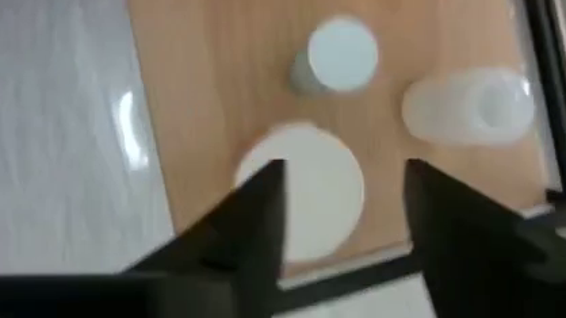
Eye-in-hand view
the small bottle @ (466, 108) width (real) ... 3.0 cm
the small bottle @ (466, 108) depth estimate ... 17.3 cm
